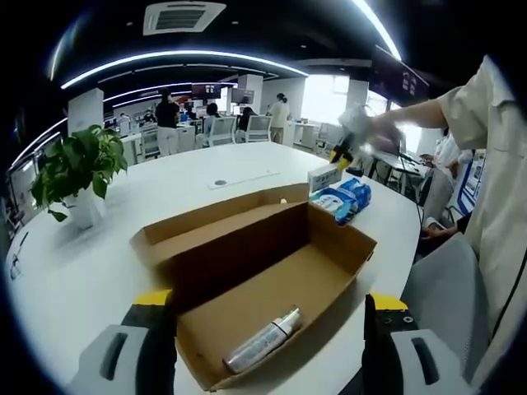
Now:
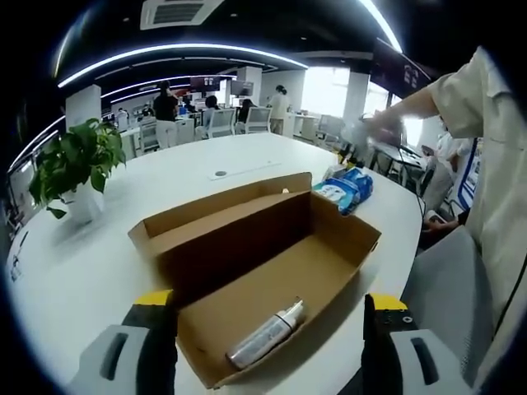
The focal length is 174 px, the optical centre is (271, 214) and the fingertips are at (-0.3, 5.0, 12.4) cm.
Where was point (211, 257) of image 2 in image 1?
[210, 265]
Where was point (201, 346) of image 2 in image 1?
[199, 351]
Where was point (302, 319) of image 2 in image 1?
[298, 326]
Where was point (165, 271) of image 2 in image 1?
[165, 278]
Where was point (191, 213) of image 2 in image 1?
[191, 222]
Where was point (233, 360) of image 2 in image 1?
[230, 365]
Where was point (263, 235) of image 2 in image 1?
[261, 245]
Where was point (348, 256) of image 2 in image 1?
[345, 265]
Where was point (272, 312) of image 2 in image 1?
[269, 319]
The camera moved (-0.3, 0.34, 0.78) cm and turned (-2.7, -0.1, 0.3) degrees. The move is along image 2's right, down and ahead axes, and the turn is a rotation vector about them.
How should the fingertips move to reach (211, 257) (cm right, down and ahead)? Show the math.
Match in image 1: (210, 265)
Lens distortion: small
With the camera's turn undone = (210, 265) rotated by (2.7, 0.1, -0.3) degrees = (211, 256)
Disparity in y = 256 - 257 = -1 px, too small to triangulate
Depth by eye ≈ 22.2 cm
Right of the camera ≈ -8.2 cm
Down from the camera ≈ 5.9 cm
From the fingertips = (right, down, depth) - fingertips = (-8.2, 5.9, 22.2) - (-0.3, 5.0, 12.4) = (-7.9, 0.9, 9.8) cm
If I closed now, would that point be between the fingertips? no
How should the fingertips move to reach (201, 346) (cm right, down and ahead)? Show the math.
Match in image 1: (199, 351)
Lens distortion: too large to triangulate
Depth by eye ≈ 15.8 cm
Right of the camera ≈ -8.8 cm
Down from the camera ≈ 16.6 cm
From the fingertips = (right, down, depth) - fingertips = (-8.8, 16.6, 15.8) - (-0.3, 5.0, 12.4) = (-8.5, 11.6, 3.4) cm
If I closed now, would that point be between the fingertips? no
